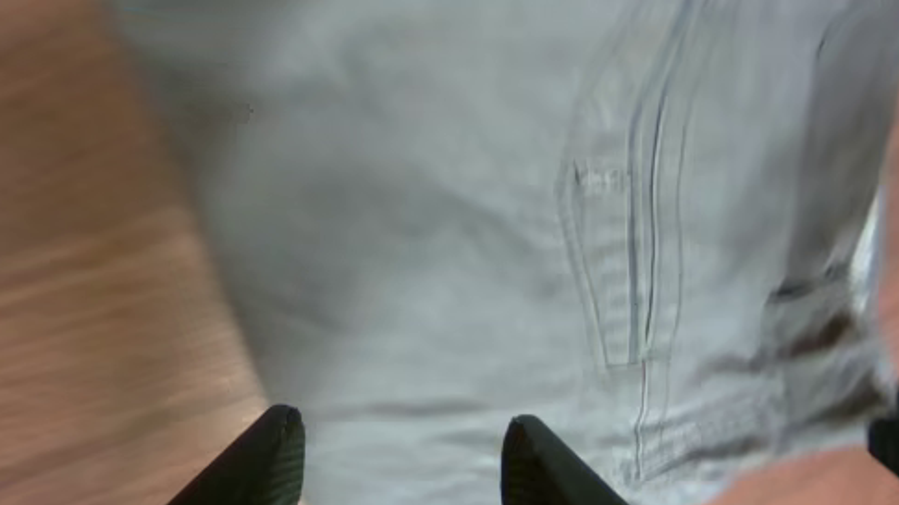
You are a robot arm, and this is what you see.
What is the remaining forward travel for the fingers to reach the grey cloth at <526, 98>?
5.3 in

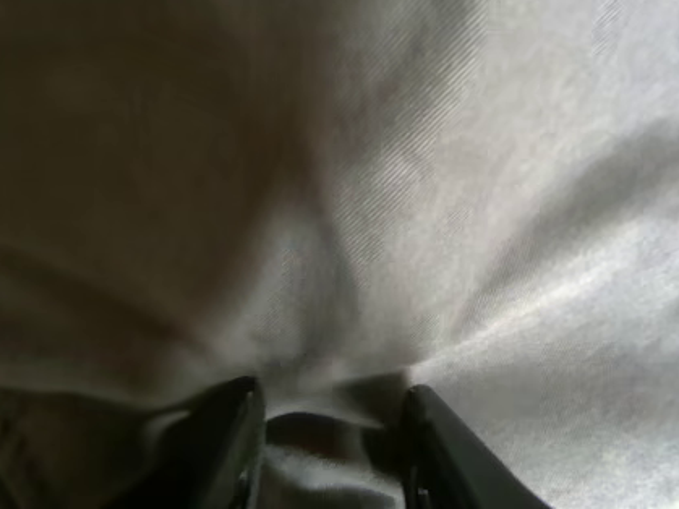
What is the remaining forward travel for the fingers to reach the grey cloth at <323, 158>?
0.3 in

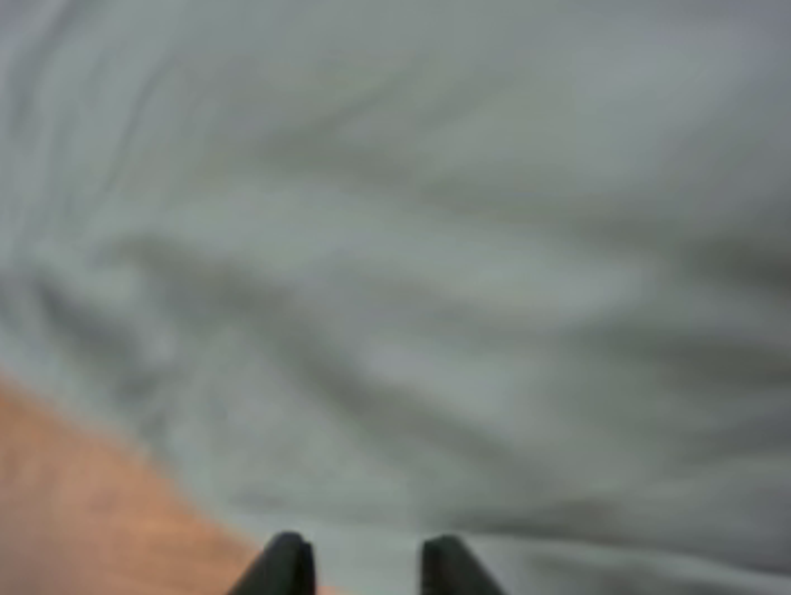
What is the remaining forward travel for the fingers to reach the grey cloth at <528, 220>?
4.9 in

